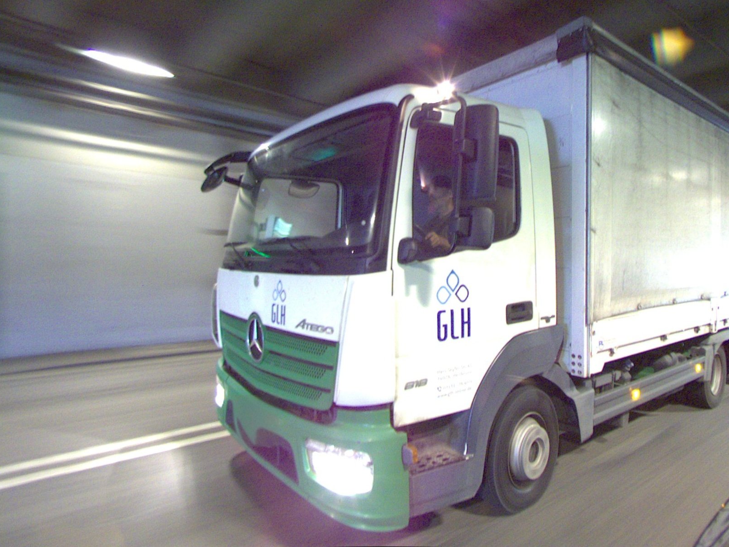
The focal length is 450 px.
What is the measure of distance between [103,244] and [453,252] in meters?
7.46

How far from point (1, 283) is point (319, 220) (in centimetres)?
665

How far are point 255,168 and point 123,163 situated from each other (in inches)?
222

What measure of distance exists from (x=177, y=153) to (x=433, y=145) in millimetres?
7612

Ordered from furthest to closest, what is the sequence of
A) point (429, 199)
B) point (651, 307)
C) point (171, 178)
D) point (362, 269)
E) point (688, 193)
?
point (171, 178)
point (688, 193)
point (651, 307)
point (362, 269)
point (429, 199)

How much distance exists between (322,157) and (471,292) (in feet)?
5.31

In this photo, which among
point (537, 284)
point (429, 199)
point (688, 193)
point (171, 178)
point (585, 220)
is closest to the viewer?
point (429, 199)

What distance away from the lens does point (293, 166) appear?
3845 millimetres

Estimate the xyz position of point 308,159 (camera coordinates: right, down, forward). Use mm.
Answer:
(-438, -860, 3562)

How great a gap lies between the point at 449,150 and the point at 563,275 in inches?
47.7

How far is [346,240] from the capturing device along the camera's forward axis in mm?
2750

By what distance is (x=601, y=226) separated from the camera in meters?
2.98

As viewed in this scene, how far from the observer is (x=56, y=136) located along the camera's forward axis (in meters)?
7.61

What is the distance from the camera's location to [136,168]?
327 inches

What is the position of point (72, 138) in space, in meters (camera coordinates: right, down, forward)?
(-4.84, -2.16, 7.75)

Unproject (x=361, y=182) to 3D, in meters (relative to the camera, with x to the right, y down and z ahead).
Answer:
(-0.03, -0.89, 4.60)

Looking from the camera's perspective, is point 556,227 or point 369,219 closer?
point 556,227

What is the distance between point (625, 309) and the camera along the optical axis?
320 cm

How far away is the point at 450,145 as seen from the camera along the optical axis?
2.43 m

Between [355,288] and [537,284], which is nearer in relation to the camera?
[355,288]

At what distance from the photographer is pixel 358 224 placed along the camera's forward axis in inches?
180

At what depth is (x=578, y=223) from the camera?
126 inches

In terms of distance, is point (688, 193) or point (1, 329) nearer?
point (688, 193)
